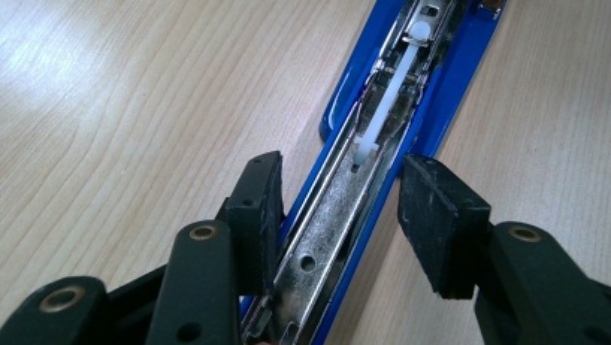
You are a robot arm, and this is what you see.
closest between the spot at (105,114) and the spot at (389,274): the spot at (389,274)
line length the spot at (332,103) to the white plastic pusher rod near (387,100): 32mm
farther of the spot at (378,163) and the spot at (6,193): the spot at (6,193)
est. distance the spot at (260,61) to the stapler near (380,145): 80mm
